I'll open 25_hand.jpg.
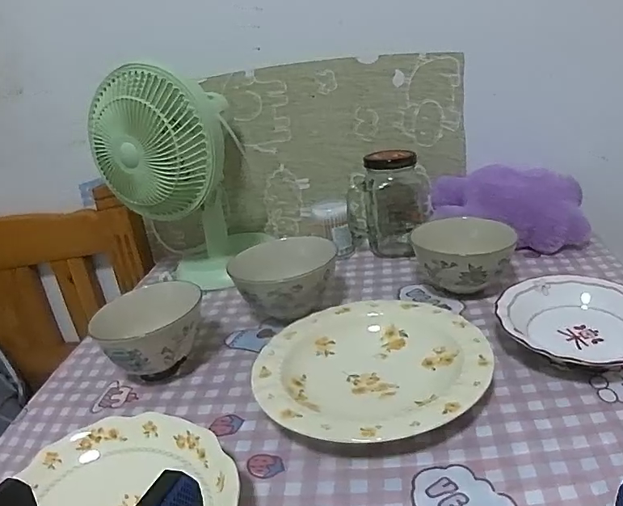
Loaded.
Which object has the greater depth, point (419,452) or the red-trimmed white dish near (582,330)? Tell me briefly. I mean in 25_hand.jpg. The red-trimmed white dish near (582,330) is the farther one.
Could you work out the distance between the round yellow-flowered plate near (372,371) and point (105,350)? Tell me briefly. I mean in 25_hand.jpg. The distance is about 26.0 cm.
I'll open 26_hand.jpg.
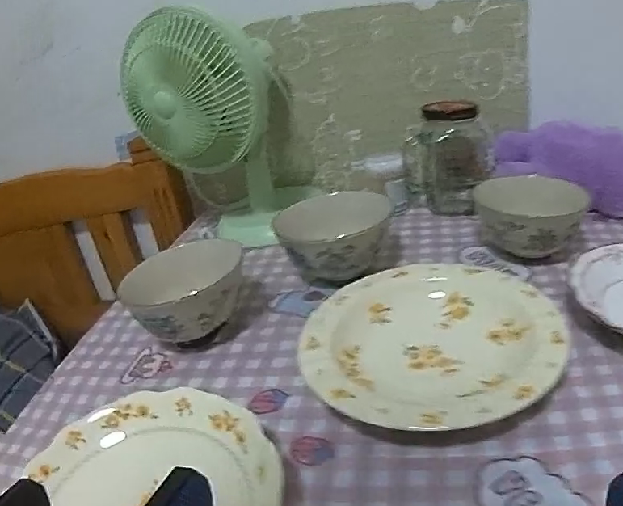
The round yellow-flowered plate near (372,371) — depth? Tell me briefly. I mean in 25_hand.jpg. Estimated at 44.1 cm.
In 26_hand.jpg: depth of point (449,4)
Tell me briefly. Estimated at 60.4 cm.
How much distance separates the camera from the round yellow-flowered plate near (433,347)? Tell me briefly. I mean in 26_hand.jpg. 39.0 cm or so.
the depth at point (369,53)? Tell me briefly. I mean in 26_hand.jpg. Around 66.9 cm.
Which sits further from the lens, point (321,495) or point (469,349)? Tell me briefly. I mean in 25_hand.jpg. Point (469,349) is further away.
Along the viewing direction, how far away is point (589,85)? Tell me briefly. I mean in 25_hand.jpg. Point (589,85) sits about 64.2 cm away.
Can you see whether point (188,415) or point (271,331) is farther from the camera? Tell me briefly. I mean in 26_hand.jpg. That's point (271,331).
